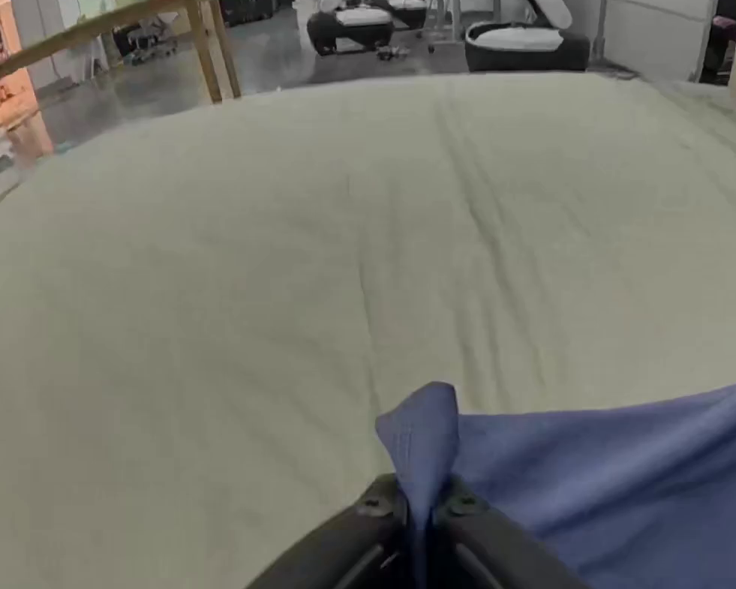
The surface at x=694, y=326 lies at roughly 25 cm from the camera.
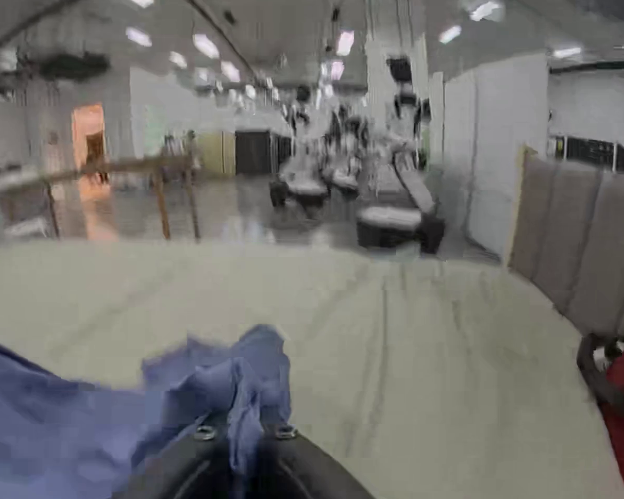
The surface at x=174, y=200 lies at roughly 504 cm from the camera.
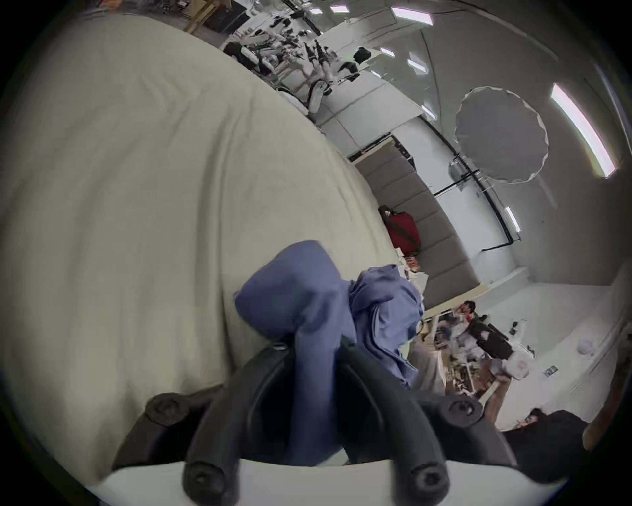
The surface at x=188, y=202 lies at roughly 11 cm from the camera.
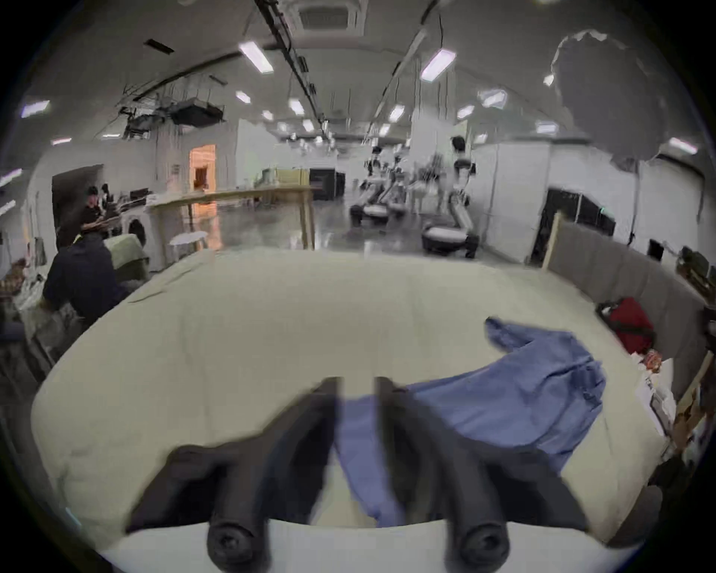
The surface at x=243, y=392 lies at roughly 28 cm from the camera.
